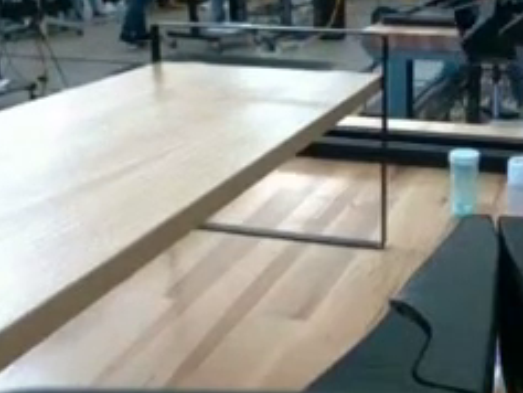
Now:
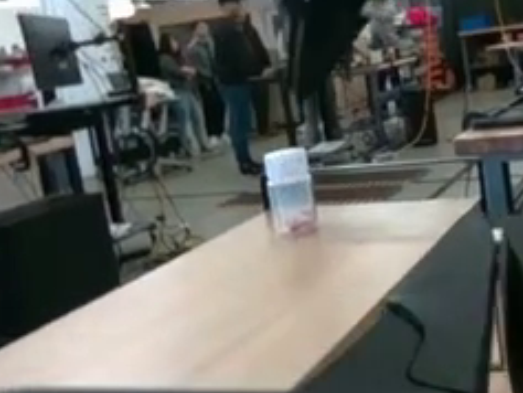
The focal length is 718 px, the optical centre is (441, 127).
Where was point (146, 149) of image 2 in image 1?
[32, 4]
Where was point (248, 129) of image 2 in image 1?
out of view
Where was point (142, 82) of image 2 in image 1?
out of view
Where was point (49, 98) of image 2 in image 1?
out of view
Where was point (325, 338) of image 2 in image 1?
[203, 179]
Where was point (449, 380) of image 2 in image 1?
on the gripper
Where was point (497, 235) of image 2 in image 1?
on the gripper
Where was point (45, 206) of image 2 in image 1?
out of view
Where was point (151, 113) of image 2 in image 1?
out of view
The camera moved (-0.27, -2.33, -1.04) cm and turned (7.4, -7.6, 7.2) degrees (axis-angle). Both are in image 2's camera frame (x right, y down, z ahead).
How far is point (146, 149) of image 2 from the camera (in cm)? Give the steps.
Match in image 1: (32, 4)
Lens distortion: small
With the camera's turn undone = (32, 4) rotated by (-7.4, 7.6, -7.2) degrees = (147, 145)
Disparity in y = 145 - 149 = -4 px, too small to triangulate
Estimated depth ≈ 471.2 cm
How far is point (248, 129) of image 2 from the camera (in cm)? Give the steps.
Match in image 1: out of view, so can't triangulate
Estimated depth ≈ 491.4 cm
